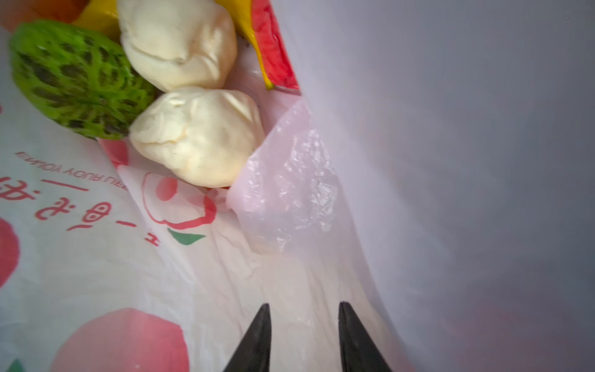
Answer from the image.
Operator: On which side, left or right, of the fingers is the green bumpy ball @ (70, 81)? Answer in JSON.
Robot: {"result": "left"}
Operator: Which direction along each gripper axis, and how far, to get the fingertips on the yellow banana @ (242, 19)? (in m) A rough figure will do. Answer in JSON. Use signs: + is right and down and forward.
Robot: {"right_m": -0.04, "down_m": -0.13, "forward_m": 0.14}
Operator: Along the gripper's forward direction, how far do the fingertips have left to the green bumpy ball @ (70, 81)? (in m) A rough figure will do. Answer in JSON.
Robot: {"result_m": 0.08}
